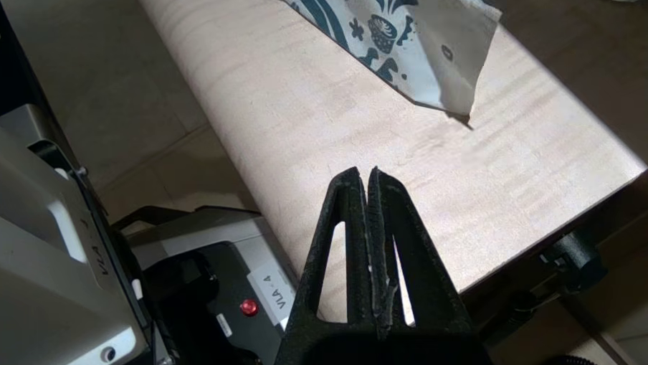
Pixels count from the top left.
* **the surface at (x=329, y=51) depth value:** 33.8 cm.
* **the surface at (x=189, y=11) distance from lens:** 37.3 cm.
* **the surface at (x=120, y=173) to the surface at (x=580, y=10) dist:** 116.7 cm.
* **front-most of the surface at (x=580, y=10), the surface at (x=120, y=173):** The surface at (x=580, y=10).
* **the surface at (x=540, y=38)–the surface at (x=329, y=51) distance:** 14.7 cm.
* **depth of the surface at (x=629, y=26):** 31.8 cm.
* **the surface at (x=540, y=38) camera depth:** 32.2 cm.
